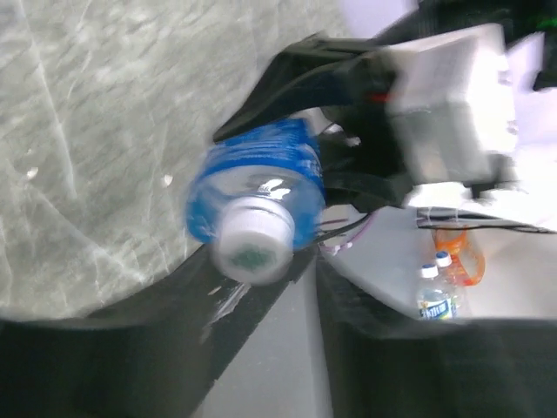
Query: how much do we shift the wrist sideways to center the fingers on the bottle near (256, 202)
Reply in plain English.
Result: Measured sideways from the fingers, the position of the bottle near (256, 202) is 0.1 inches to the left.
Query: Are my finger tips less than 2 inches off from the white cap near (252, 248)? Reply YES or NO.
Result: YES.
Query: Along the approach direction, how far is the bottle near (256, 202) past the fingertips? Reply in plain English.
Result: The along-axis distance from the fingertips to the bottle near (256, 202) works out to 0.4 inches.
